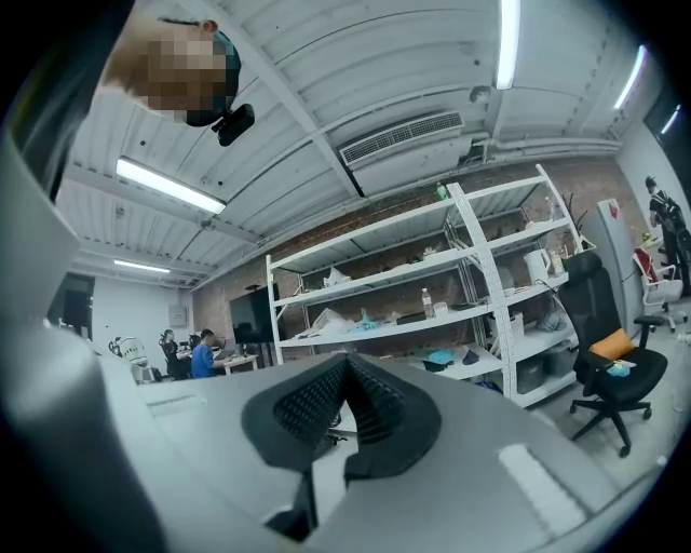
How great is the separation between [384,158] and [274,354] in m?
2.97

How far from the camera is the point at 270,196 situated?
1953 mm

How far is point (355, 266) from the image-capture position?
6.422 ft

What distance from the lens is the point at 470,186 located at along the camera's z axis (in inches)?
60.52

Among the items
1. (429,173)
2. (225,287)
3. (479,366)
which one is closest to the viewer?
(479,366)

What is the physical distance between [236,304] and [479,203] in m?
3.19

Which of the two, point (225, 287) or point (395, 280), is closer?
point (395, 280)

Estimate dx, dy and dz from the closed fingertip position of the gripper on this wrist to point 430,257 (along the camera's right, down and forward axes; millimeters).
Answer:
(593, -165, 969)

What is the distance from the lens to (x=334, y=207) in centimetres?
204.9

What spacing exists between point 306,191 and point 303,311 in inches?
64.10

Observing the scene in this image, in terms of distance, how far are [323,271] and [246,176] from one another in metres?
1.50

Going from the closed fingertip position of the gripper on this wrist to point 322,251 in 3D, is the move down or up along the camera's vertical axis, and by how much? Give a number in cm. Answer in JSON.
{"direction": "up", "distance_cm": 27.5}

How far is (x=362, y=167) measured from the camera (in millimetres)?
1486

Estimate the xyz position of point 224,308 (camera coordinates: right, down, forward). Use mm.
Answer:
(-2731, 775, 3069)

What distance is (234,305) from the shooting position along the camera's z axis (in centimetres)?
221.3

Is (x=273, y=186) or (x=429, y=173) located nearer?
(x=429, y=173)

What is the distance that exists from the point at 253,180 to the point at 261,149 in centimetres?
46.9

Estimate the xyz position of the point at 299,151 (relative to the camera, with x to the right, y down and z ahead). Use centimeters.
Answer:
(-49.9, -127.6, 143.9)

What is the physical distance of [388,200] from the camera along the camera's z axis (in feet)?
6.30

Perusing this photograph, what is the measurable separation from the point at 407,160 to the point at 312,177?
112.9cm

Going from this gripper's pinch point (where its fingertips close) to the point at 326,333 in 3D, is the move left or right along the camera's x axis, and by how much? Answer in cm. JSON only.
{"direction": "left", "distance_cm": 17.8}

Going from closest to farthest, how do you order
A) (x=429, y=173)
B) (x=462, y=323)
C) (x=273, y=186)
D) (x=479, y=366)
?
(x=479, y=366), (x=462, y=323), (x=429, y=173), (x=273, y=186)

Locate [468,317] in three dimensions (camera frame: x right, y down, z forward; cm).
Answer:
(79.8, 28.8, 91.5)

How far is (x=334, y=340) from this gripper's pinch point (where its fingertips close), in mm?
1274

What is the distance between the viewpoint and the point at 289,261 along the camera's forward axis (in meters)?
1.62

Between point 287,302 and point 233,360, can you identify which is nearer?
point 287,302

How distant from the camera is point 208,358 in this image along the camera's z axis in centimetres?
162.4
